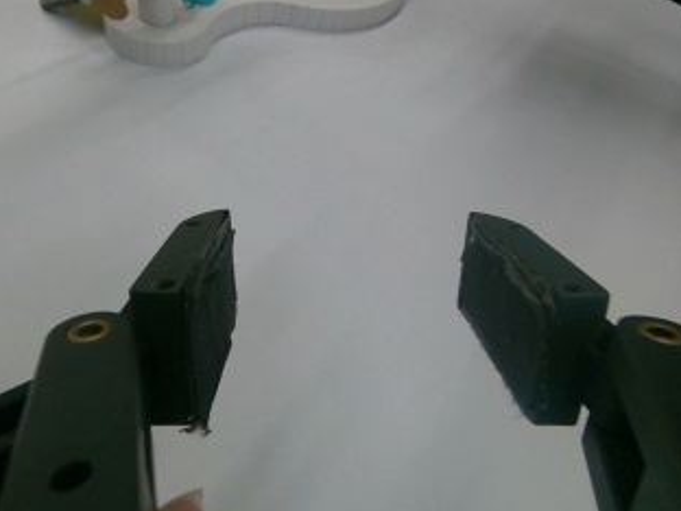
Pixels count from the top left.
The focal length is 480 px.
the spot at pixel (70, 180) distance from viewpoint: 20.7 cm
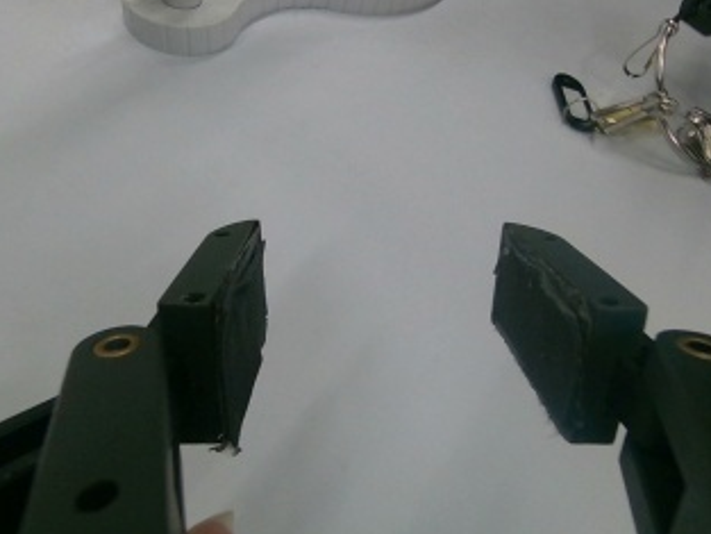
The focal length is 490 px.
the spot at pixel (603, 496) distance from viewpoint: 17.3 cm
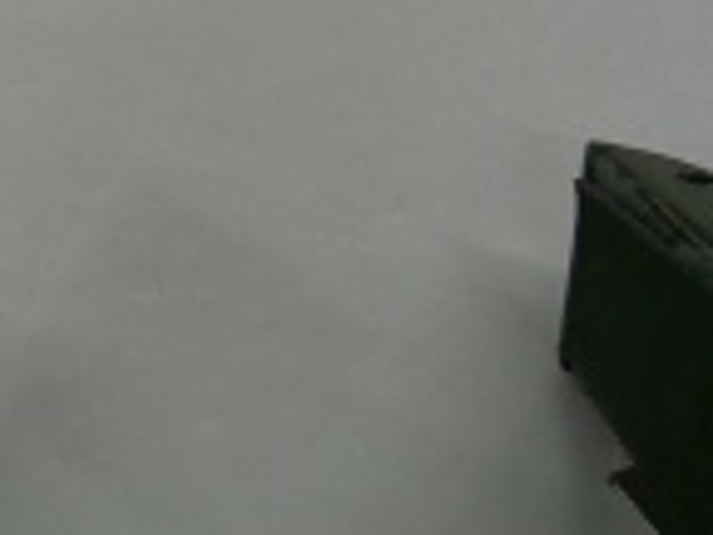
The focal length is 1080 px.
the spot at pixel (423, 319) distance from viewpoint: 12.0 cm
